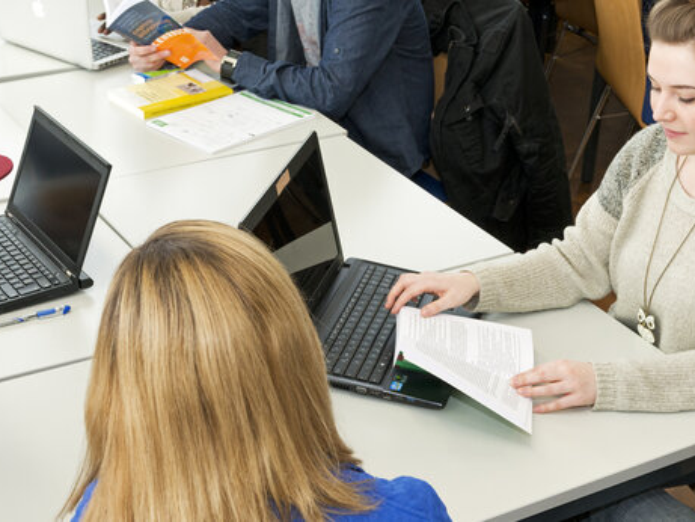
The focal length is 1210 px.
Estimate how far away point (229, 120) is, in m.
2.590
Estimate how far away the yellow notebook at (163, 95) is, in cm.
269.5
